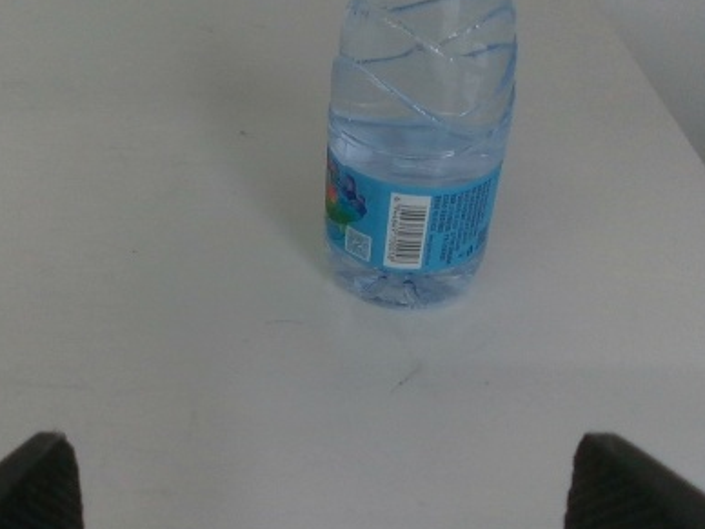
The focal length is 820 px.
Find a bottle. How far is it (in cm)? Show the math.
Position in the image: (424, 62)
Edges: (329, 119), (508, 128)
Size in pixels = sqrt((508 - 329)**2 + (128 - 119)**2) = 179 px
Actual size ~ 6.0 cm
Depth = focal length * actual size / size in pixels = 820 * 6.0 / 179 = 27.5 cm
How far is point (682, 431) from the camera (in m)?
0.276
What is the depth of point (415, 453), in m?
0.268
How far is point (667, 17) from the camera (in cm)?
59.3
